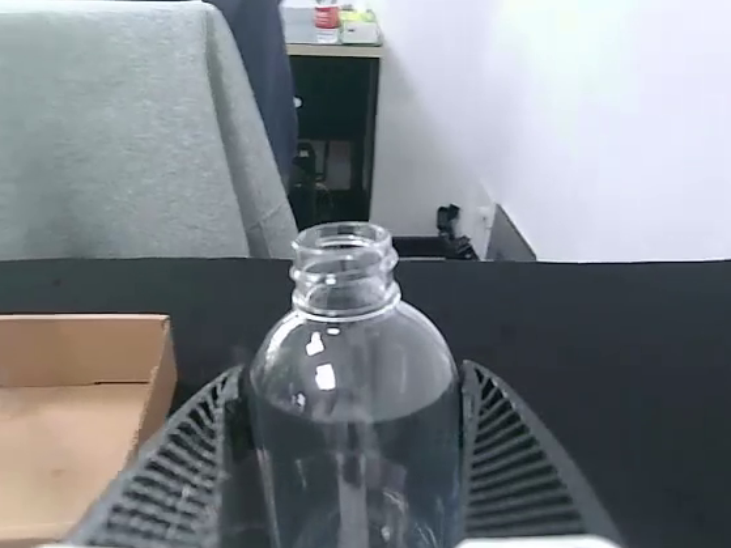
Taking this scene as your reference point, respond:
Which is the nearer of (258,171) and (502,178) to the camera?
(258,171)

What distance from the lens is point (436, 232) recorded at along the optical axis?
1481 millimetres

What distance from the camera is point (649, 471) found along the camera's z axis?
12.65 inches

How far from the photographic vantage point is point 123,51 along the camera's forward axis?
1.614ft

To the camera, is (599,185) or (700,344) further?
(599,185)

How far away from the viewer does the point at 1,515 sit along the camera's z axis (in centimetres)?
29.2

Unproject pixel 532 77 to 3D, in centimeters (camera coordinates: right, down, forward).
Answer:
(27.8, -32.6, 98.7)

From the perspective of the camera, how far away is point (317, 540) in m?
0.118

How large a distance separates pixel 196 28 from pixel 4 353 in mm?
303

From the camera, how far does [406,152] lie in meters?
1.395

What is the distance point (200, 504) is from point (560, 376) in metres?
0.327

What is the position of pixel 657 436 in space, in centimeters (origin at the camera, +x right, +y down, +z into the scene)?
(16.8, 9.3, 34.2)

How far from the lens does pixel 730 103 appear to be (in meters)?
0.589

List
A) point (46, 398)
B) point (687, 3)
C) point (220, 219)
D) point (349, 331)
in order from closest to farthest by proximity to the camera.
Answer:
point (349, 331)
point (46, 398)
point (220, 219)
point (687, 3)

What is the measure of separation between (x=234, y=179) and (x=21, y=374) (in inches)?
10.24

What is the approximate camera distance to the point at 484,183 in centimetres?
125.0

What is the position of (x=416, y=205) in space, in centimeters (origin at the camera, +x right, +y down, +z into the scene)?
(12.6, -16.8, 145.9)

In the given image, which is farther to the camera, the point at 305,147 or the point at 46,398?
the point at 305,147

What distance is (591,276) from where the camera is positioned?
18.81 inches

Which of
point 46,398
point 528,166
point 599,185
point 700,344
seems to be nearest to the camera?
point 46,398

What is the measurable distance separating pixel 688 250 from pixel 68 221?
0.647 metres

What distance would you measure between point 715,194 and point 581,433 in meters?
0.407

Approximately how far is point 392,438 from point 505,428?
0.021 meters
